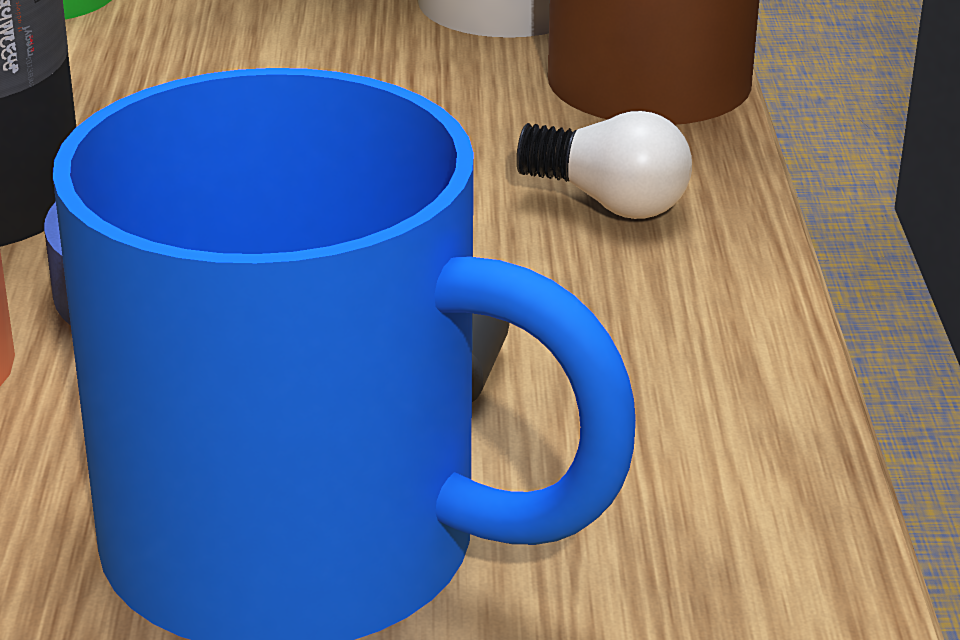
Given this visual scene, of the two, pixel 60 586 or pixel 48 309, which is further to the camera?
pixel 48 309

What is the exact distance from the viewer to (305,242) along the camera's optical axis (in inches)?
16.01

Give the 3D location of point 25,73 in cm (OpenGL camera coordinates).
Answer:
(-11.0, 6.0, -48.0)

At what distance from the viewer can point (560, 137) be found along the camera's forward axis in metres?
0.509

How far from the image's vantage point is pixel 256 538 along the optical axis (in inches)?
14.03

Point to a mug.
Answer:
(303, 366)

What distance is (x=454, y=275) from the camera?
1.134 ft

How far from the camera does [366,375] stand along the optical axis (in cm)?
34.4

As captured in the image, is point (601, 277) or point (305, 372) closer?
point (305, 372)

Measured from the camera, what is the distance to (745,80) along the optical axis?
1.859 ft

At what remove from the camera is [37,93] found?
48.6cm

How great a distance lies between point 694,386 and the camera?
1.466ft

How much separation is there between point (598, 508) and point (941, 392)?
128.9 centimetres

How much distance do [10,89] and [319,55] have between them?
135 mm

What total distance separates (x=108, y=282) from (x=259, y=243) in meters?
0.071

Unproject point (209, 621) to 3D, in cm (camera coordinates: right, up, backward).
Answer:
(-5.0, -5.6, -36.9)

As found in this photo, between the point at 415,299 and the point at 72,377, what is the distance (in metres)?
0.133

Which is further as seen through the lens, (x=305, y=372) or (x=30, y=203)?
(x=30, y=203)
